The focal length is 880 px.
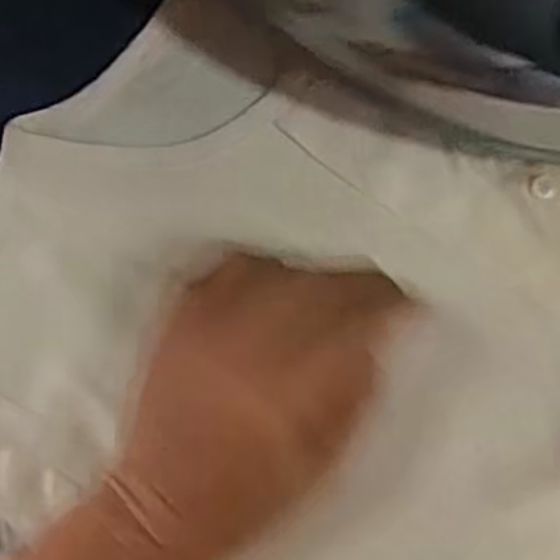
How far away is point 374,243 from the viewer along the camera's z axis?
0.360m

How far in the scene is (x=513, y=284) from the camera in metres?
0.360

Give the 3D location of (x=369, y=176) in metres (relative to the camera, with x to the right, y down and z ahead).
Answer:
(0.036, -0.043, 0.362)

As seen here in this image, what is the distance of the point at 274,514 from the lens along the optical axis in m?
0.294

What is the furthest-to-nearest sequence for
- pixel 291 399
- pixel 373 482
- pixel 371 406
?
pixel 373 482
pixel 371 406
pixel 291 399

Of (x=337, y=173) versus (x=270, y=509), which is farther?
(x=337, y=173)

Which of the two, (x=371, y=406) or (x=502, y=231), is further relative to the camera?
(x=502, y=231)

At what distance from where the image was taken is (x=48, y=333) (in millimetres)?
348

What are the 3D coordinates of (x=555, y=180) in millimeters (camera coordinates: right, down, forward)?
(110, -40, 363)

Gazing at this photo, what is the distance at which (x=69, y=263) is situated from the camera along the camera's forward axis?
0.352m

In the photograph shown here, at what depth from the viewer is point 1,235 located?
1.142 ft

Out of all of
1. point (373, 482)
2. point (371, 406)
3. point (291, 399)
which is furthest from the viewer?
point (373, 482)

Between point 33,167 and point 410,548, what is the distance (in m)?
0.211

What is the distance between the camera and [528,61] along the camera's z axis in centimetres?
28.2

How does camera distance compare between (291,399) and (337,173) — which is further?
(337,173)

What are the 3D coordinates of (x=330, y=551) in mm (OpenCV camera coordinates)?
(19, 104, 348)

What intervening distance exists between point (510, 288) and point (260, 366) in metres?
0.131

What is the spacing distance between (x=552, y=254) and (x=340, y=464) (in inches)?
5.10

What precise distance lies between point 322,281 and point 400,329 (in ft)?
0.119

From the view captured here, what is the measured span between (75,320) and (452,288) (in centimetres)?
15.1

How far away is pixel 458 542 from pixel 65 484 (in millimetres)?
155

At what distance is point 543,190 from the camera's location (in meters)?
0.361

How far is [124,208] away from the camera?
1.174ft
